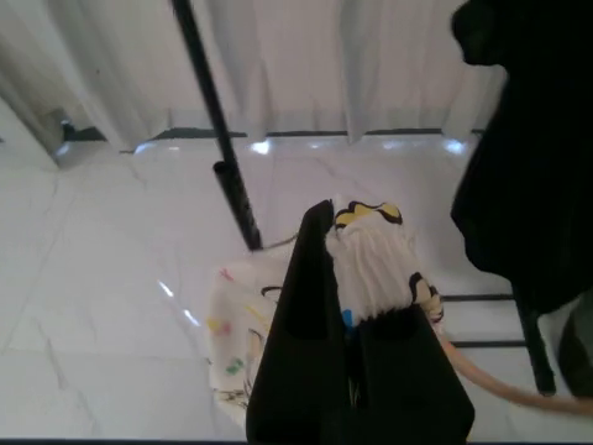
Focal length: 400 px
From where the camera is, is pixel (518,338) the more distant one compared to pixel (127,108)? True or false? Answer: False
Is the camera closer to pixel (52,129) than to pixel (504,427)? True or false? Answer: False
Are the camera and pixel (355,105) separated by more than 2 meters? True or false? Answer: False
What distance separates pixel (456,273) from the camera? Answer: Around 1.3 meters.
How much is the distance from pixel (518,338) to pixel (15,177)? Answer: approx 2.0 meters
